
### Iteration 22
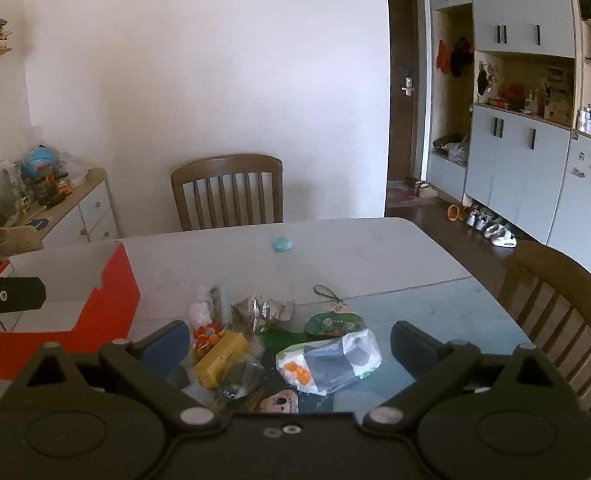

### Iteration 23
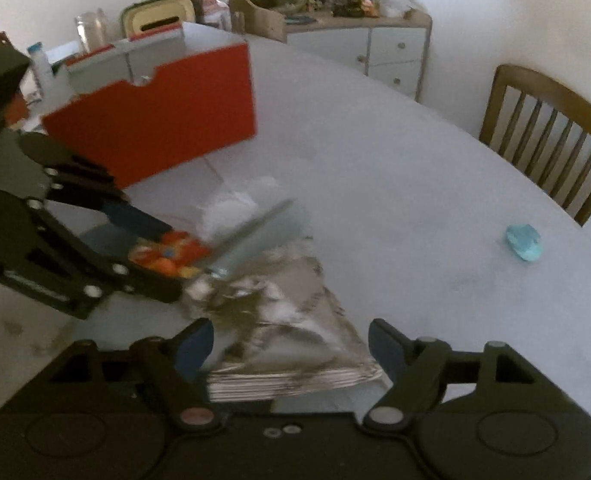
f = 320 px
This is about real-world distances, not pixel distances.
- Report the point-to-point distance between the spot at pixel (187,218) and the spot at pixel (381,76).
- 90.2 centimeters
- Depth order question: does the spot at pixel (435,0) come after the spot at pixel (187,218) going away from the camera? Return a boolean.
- true
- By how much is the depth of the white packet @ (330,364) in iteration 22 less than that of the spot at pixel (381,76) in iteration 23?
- 58.2 centimeters
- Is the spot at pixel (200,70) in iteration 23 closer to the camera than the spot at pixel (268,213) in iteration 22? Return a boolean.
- true
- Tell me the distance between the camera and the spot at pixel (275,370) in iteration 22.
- 36.6 centimeters
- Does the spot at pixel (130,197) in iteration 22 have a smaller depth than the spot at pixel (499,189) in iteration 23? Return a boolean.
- false
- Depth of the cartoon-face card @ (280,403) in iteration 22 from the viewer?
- 28.9 centimeters
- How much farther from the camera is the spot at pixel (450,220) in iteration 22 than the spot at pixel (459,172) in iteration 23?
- 215.6 centimeters
